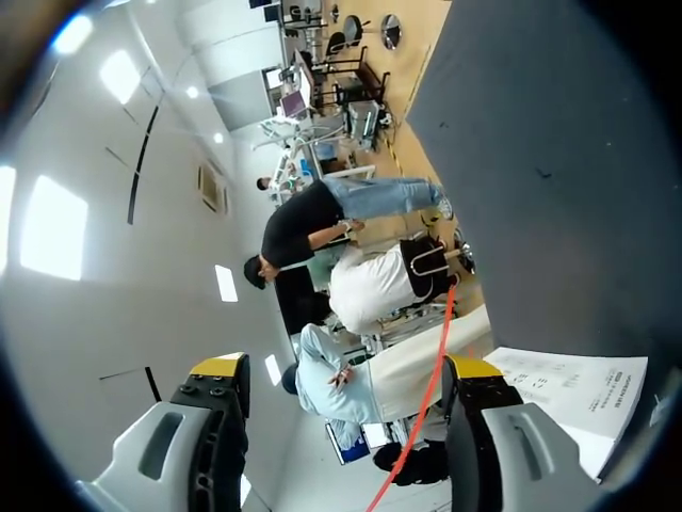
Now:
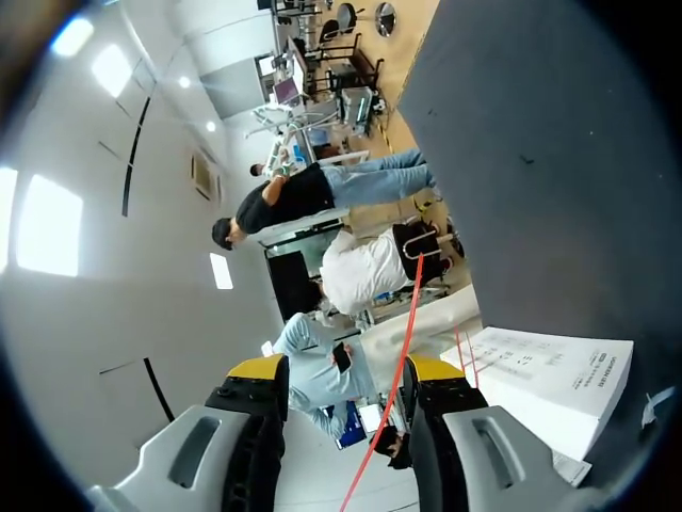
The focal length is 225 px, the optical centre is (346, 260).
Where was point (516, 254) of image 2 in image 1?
[532, 272]
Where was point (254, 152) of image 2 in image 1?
[261, 164]
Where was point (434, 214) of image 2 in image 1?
[440, 230]
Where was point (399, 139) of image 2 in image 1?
[405, 153]
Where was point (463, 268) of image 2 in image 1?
[471, 284]
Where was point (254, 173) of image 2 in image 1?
[260, 186]
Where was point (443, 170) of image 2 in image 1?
[454, 184]
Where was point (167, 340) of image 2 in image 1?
[170, 350]
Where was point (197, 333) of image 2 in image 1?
[200, 344]
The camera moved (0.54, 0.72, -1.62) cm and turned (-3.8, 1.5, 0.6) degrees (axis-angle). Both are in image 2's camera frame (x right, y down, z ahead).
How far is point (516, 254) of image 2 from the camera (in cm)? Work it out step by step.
Match in image 1: (532, 272)
Lens distortion: too large to triangulate
Depth by eye ~ 23.8 cm
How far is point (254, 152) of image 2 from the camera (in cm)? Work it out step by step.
Match in image 1: (261, 164)
Lens distortion: too large to triangulate
Depth by eye ~ 429.4 cm
